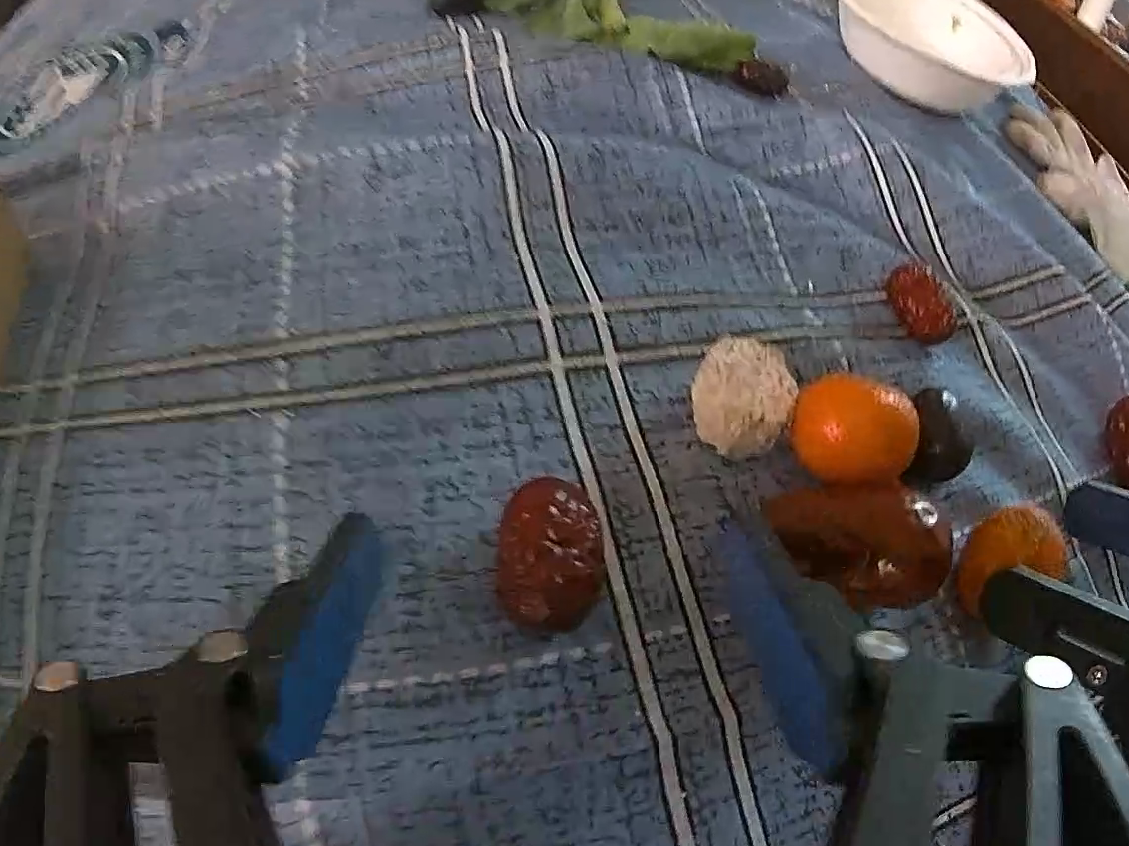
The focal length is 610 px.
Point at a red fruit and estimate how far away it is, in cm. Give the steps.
Location: (551, 568)
Endpoints: (496, 555), (604, 555)
Size in pixels = 604 − 496 = 108 px
Physical size ≈ 2.1 cm
Depth = focal length × physical size / size in pixels = 610 × 2.1 / 108 = 11.9 cm
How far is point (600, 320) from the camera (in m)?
0.165
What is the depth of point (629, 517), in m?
0.133
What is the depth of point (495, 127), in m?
0.214
